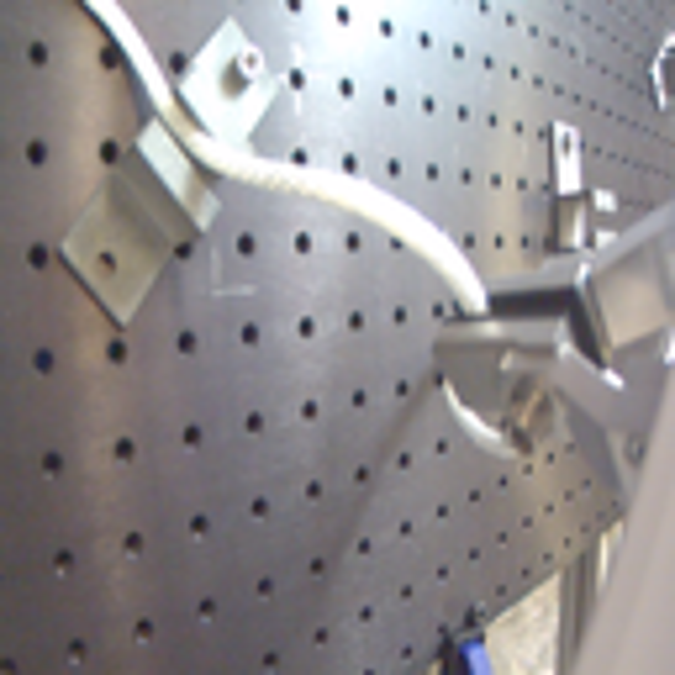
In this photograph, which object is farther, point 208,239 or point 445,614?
point 445,614

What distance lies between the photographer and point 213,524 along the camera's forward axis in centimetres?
19.5

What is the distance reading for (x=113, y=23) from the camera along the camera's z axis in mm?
159

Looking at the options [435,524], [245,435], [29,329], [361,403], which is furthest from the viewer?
[435,524]

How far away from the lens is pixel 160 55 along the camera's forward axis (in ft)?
0.580

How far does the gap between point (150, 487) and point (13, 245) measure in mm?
76

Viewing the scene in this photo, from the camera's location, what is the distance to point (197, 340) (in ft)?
0.623

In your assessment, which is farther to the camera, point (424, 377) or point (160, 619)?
point (424, 377)

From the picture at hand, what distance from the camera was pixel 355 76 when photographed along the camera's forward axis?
0.226 metres

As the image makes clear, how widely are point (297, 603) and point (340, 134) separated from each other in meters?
0.146

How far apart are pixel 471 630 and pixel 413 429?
9.5 cm

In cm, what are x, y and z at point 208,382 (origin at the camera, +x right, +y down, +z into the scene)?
(-4.7, 1.1, 19.3)

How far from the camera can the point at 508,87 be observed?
0.947ft

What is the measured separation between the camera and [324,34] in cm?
21.7

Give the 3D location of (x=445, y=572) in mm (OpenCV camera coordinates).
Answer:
(52, 88, 270)

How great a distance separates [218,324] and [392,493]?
0.101m

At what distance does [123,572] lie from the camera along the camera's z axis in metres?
0.174

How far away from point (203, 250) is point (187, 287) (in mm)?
11

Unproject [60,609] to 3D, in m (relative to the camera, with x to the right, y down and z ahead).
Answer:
(-0.094, 0.067, 0.161)

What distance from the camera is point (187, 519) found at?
18.8 centimetres

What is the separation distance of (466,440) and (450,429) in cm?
1.3

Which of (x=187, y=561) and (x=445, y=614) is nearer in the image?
(x=187, y=561)

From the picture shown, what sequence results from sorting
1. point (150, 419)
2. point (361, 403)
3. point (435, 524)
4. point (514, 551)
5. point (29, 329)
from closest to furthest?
point (29, 329), point (150, 419), point (361, 403), point (435, 524), point (514, 551)
